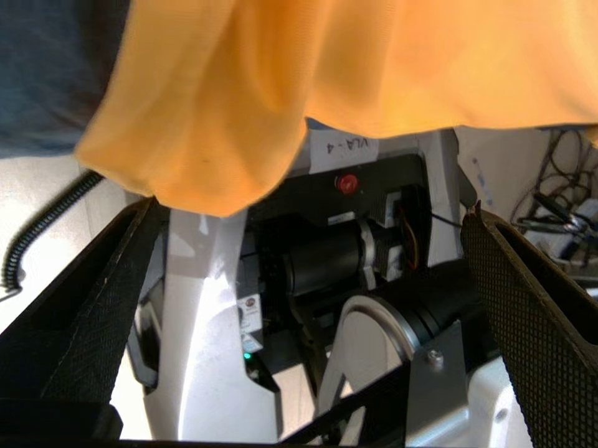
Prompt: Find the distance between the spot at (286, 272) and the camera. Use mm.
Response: about 581 mm

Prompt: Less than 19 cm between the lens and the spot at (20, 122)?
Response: yes

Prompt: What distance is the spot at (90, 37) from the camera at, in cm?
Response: about 9.1 cm

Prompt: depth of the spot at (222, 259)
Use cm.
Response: about 47.6 cm

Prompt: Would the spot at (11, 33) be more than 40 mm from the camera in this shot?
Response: yes

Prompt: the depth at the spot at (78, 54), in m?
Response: about 0.094 m

